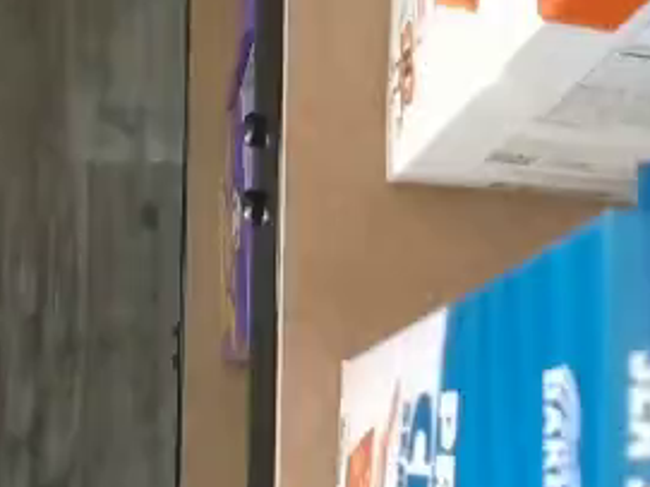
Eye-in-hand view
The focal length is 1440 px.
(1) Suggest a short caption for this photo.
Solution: Packages on tan shelving, seen sideways
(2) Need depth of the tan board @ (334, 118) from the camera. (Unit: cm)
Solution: 33.1
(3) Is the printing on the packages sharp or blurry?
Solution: Blurry
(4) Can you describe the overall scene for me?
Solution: The view appears turned on its side and shows tan shelf-like surfaces with a dark strip running along one edge. A blue package and a white one with orange patches sit on one side, and something purple is partly visible behind the dark strip. Beyond the tan surfaces is a greyish, wood-look area that may be the floor.
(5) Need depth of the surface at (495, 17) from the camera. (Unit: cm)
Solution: 22.9
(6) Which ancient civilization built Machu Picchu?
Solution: The Inca civilization built Machu Picchu in the 15th century.
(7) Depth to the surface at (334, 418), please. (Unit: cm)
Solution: 32.2
